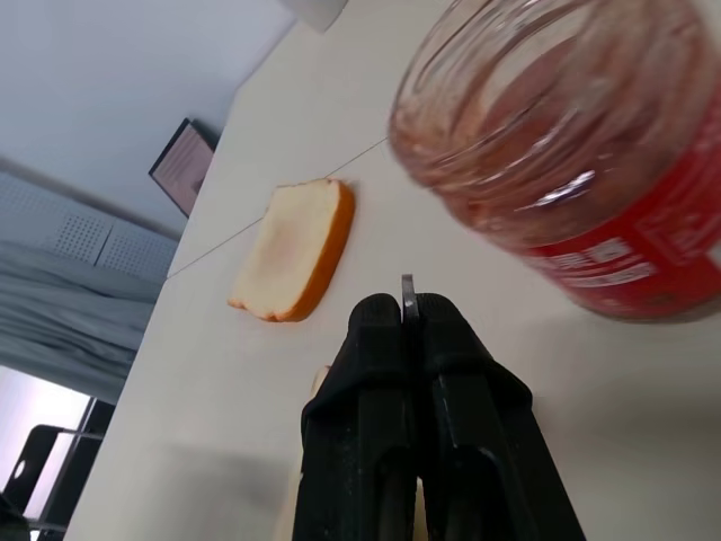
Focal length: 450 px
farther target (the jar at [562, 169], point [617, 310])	Point [617, 310]
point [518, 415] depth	6.6 cm
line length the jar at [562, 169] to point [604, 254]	2.4 cm
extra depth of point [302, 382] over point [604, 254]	16.2 cm
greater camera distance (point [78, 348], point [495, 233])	Point [78, 348]
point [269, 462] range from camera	24.7 cm
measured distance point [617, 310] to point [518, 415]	6.8 cm
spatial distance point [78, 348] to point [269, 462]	137.2 cm
